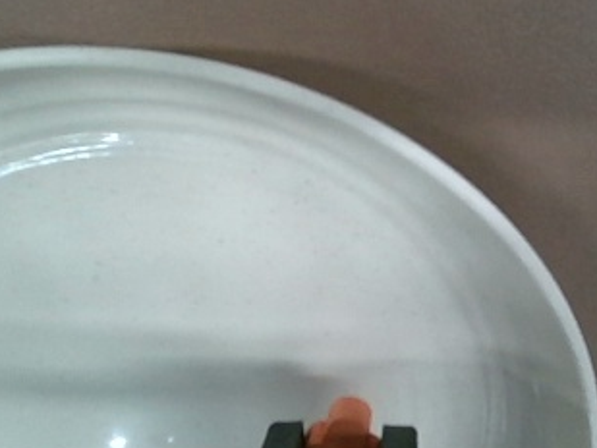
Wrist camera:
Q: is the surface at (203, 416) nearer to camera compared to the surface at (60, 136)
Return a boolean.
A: False
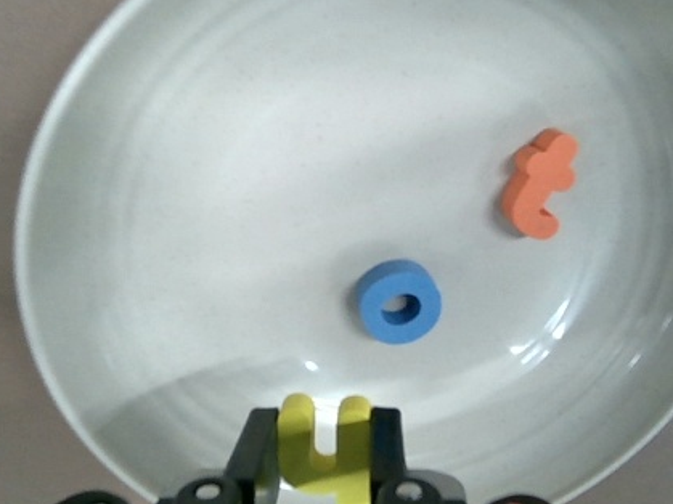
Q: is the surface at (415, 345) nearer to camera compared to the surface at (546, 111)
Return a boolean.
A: False
